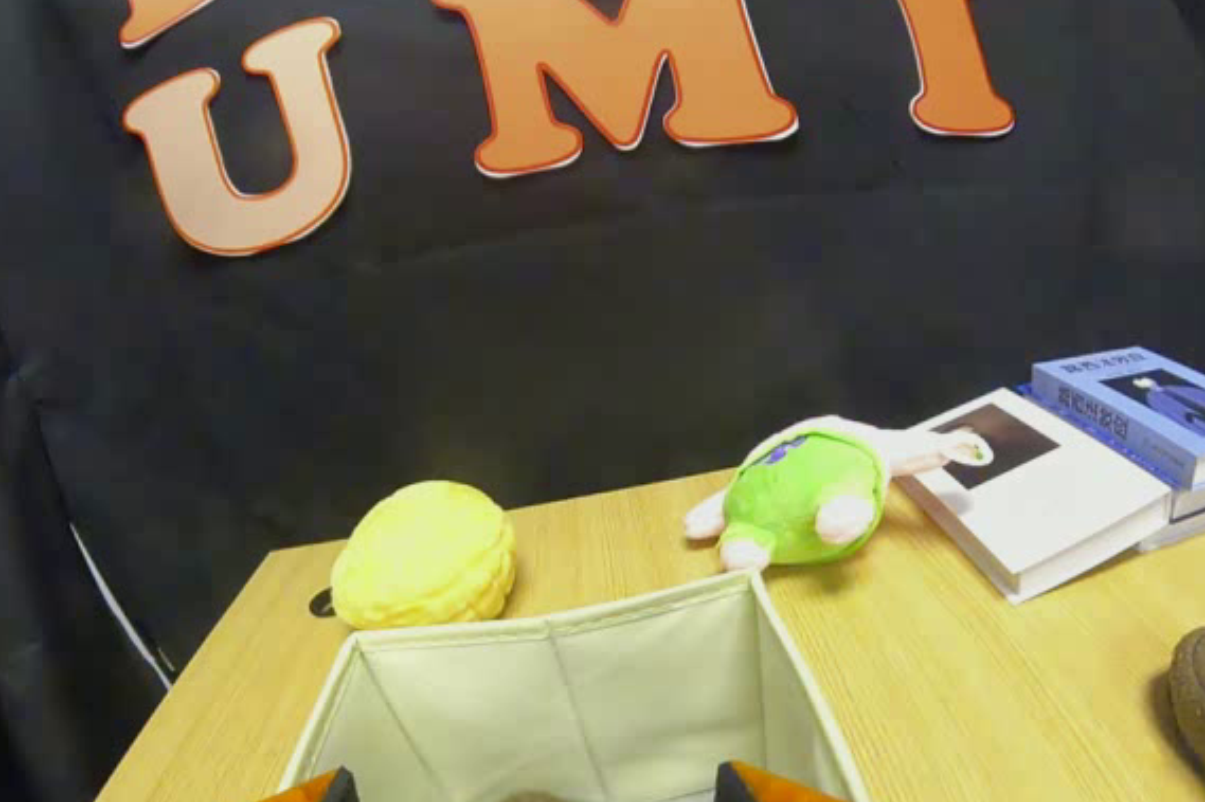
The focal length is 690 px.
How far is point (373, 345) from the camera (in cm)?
76.1
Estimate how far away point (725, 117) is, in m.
0.614
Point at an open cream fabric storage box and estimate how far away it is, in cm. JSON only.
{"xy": [560, 688], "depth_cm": 31.4}
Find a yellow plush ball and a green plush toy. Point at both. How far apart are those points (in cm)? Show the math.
Yellow plush ball: pixel (424, 553), depth ≈ 51.6 cm
Green plush toy: pixel (818, 494), depth ≈ 45.7 cm
Offset across the image ≈ 28.5 cm
Depth offset = 51.6 − 45.7 = 5.9 cm
Straight-line distance = √(offset across the image² + depth offset²) = √(28.5² + 5.9²) = 29.1 cm
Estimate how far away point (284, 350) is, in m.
0.768
